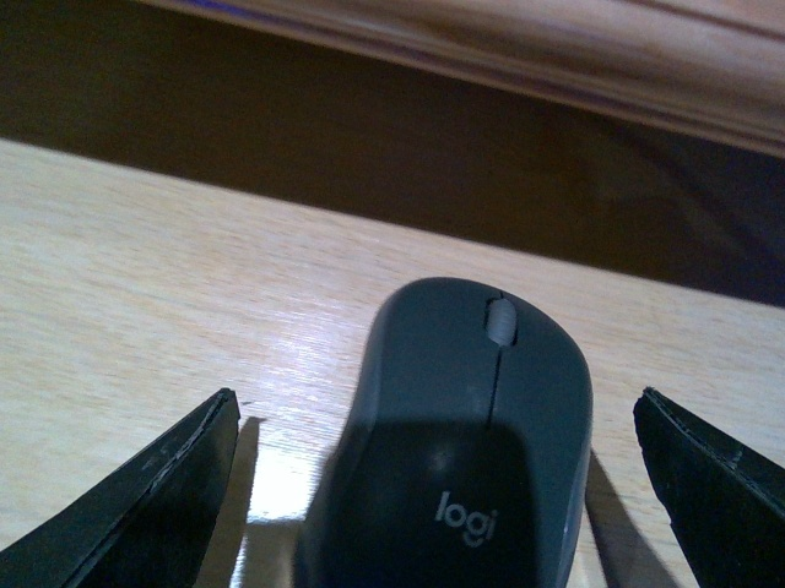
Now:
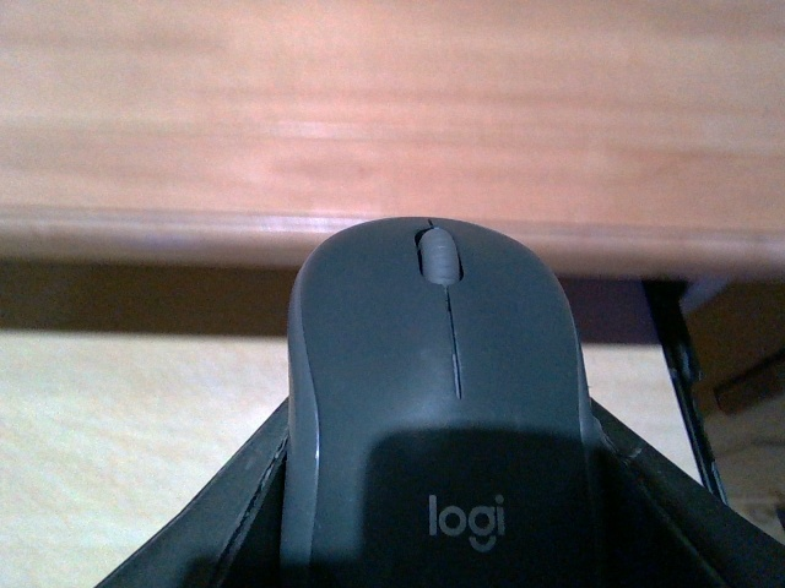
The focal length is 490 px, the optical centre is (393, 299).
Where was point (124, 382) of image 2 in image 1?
[180, 240]
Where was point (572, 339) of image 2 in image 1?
on the gripper
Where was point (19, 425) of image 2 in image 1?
[26, 270]
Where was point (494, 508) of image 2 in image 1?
on the gripper
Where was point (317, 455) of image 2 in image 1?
moved
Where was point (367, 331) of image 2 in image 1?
moved
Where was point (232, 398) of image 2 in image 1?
[329, 287]
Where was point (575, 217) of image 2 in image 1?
out of view
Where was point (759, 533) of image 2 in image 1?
on the gripper
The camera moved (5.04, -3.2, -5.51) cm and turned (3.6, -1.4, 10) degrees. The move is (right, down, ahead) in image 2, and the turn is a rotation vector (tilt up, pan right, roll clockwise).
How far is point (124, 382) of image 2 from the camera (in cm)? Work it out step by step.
Match in image 1: (180, 240)
Lens distortion: small
With the camera's turn undone = (180, 240) rotated by (-3.6, 1.4, -10) degrees = (190, 308)
Parallax in y = 308 - 382 = -74 px
Pixels from centre = 308 - 299 = 9 px
Depth = (focal length * move down - pixels from centre * move ahead) / parallax = (490 * (-3.2) - 9 * (-5.51)) / (-74) = (-1568 - (-49.59)) / (-74) = -1518.41 / (-74) = 20.5 cm
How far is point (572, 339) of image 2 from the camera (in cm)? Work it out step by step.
Match in image 1: it moves with the camera, so can't triangulate
Depth by eye: about 8.9 cm
